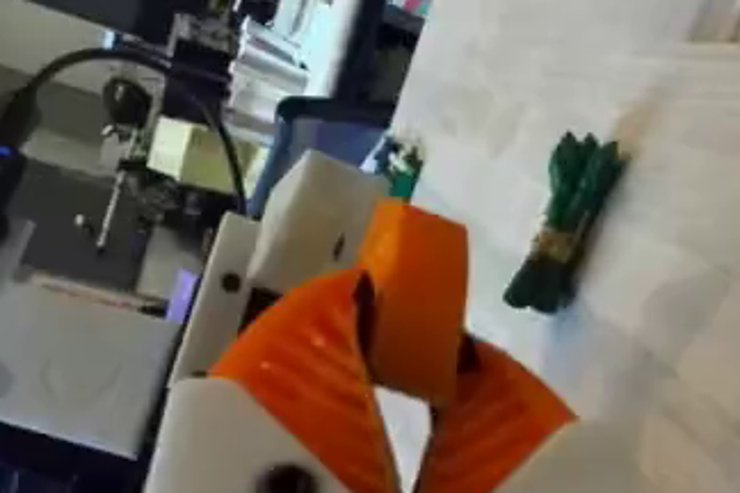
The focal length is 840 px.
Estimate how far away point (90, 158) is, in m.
7.79
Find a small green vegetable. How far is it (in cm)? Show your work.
Location: (560, 222)
Endpoints: (538, 310), (595, 137)
Size in the image = √((595 − 538)² + (310 − 137)²) = 182 px
True size ≈ 9.6 cm
Distance from the camera = focal length × true size / size in the image = 840 × 9.6 / 182 = 44.3 cm
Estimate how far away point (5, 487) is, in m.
2.03
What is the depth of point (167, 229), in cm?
676.9
